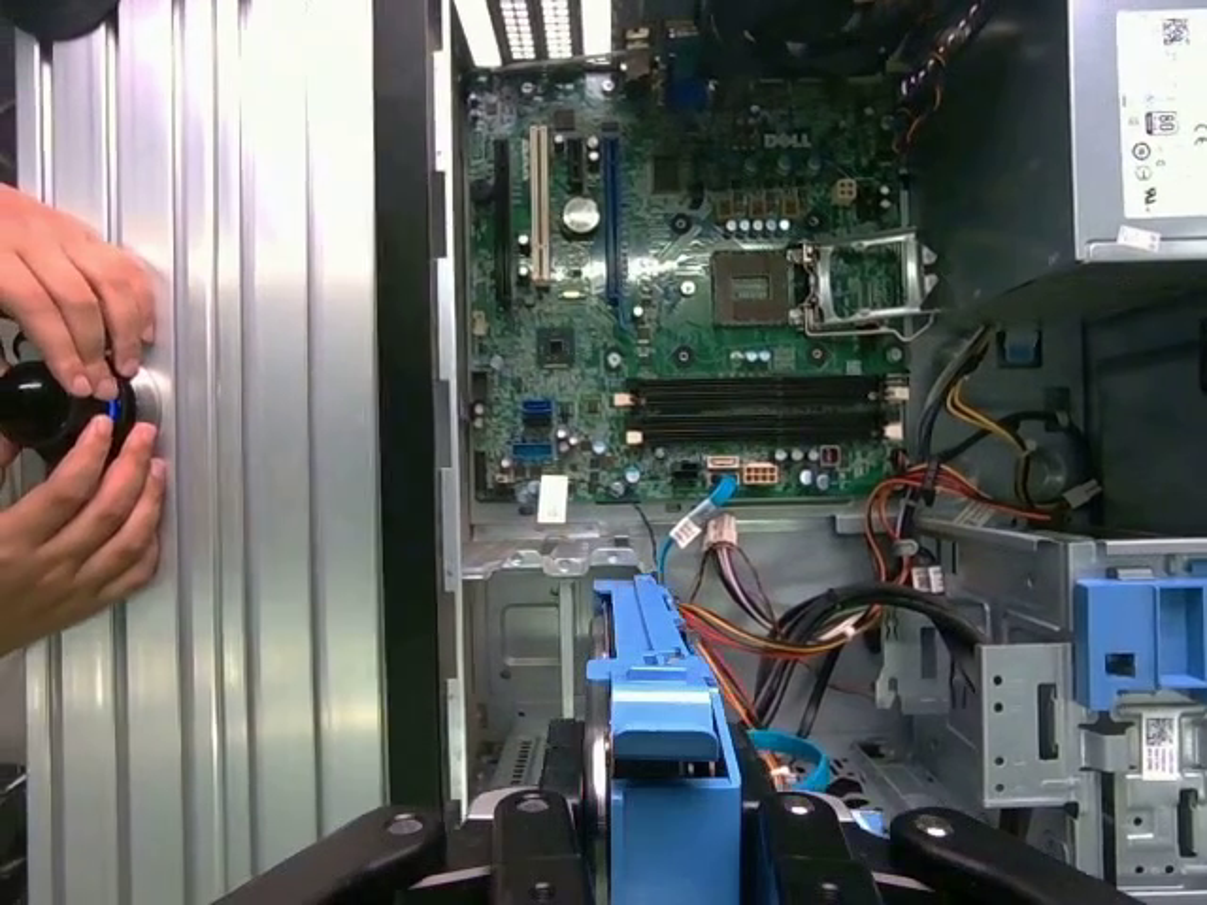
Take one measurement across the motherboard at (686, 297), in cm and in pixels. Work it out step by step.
True size ≈ 23.0 cm
Edges: (684, 87), (689, 498)
Size in the image = √((689 − 684)² + (498 − 87)²) = 411 px
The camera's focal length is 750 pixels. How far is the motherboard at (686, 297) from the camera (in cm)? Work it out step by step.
Distance from the camera = focal length × true size / size in the image = 750 × 23.0 / 411 = 42.0 cm
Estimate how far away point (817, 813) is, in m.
0.10
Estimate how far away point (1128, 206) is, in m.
0.28
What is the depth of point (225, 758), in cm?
43.9
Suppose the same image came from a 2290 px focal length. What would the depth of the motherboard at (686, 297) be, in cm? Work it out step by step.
Distance from the camera = focal length × true size / size in the image = 2290 × 23.0 / 411 = 128.2 cm
